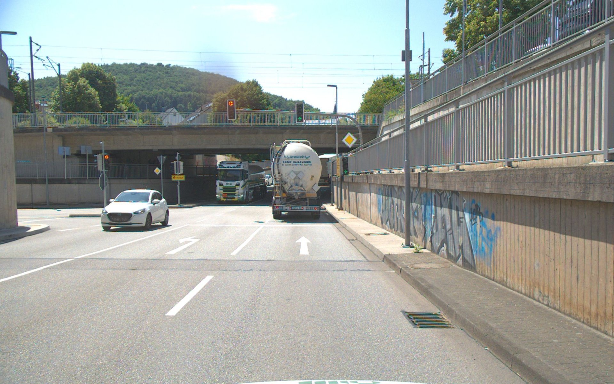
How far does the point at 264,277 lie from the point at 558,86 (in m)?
5.54

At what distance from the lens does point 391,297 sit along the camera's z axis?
7.58 metres

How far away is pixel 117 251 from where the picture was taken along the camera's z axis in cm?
1288

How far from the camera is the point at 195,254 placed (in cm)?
1234

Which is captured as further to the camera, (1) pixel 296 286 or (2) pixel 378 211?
(2) pixel 378 211

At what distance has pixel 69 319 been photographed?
6.21 metres

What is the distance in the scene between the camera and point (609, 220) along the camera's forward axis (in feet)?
16.3

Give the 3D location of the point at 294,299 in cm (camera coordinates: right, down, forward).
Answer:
(-25, 152, 743)

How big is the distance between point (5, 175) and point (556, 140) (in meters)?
17.7

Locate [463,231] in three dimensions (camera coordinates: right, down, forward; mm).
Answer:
(2769, 745, 9414)

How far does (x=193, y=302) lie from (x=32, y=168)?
43353 millimetres

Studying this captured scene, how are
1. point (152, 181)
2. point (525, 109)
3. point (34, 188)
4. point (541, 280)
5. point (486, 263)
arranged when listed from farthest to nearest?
point (152, 181)
point (34, 188)
point (486, 263)
point (525, 109)
point (541, 280)

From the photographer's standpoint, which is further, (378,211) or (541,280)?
(378,211)

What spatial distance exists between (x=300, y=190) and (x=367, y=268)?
14736mm

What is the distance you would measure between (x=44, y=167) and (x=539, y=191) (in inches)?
1814

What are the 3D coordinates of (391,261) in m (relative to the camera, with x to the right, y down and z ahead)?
(1.67, 1.46, 10.82)

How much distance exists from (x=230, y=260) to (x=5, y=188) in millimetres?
10789

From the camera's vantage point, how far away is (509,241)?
7.36 m

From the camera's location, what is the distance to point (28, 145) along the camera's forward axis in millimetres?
43964

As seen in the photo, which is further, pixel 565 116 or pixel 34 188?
pixel 34 188

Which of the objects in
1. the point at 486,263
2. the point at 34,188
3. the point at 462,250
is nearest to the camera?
the point at 486,263

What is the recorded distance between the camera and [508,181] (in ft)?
23.3

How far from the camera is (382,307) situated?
693 cm
